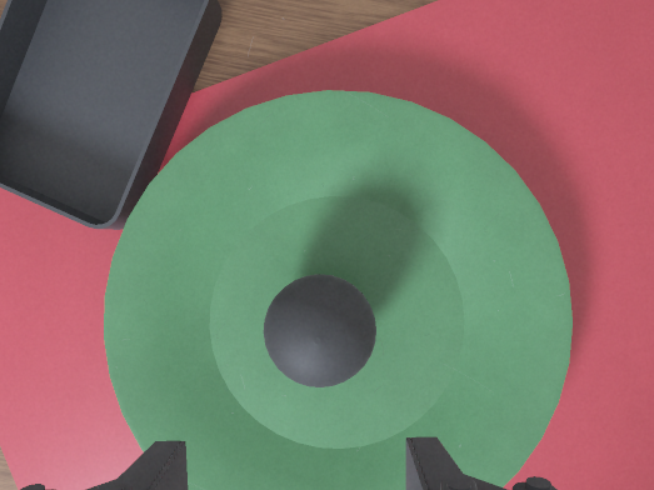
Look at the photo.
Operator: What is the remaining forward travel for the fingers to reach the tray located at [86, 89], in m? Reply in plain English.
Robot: The forward offset of the tray located at [86, 89] from the gripper's fingertips along the gripper's axis is 0.178 m.
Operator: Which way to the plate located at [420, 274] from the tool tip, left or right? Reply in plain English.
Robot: The plate located at [420, 274] lies to the gripper's right.
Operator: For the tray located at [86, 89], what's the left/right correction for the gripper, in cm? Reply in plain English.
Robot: The side offset from the fingertips to the tray located at [86, 89] works out to 12.6 cm to the left.
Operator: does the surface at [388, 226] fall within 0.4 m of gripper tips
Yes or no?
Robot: Yes
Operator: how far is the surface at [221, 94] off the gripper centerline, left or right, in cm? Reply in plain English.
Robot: The side-to-side move that centers the gripper on the surface at [221, 94] is 5.2 cm to the left.
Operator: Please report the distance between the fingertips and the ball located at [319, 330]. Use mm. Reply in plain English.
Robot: The Euclidean distance from the gripper fingertips to the ball located at [319, 330] is 115 mm.
